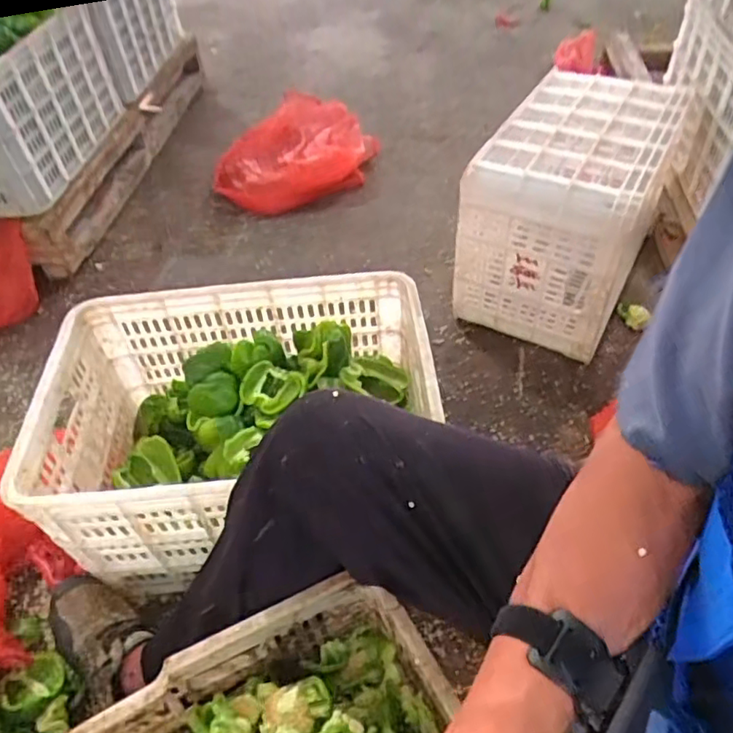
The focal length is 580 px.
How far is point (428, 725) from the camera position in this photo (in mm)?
571

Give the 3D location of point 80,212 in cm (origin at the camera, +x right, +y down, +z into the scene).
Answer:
(-70.5, -38.0, 144.0)

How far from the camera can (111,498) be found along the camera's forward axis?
0.645m

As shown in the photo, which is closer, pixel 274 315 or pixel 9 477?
pixel 9 477

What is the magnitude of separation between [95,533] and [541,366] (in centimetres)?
81.2

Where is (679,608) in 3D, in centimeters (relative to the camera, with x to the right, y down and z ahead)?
(18.1, 14.0, 33.8)

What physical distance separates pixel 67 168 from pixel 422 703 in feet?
4.721

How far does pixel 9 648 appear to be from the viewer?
0.752 metres

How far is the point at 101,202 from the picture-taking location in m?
1.493

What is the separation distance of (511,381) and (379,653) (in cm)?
60.7

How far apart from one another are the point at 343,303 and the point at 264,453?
16.30 inches

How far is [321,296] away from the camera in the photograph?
90.6 centimetres

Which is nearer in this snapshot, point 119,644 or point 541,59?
point 119,644

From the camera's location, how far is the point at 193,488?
645mm

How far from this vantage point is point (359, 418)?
521 mm

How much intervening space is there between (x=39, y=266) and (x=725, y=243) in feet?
4.633

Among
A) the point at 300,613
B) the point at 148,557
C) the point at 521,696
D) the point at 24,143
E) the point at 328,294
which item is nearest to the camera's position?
the point at 521,696

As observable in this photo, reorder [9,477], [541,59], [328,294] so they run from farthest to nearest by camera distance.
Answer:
[541,59], [328,294], [9,477]

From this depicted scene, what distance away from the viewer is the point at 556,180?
1.050 m

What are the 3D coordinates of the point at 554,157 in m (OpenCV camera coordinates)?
(0.346, -0.384, 1.076)

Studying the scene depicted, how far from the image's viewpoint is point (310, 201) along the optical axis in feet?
5.274

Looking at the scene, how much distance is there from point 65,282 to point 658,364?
137.8cm

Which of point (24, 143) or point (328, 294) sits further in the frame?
point (24, 143)
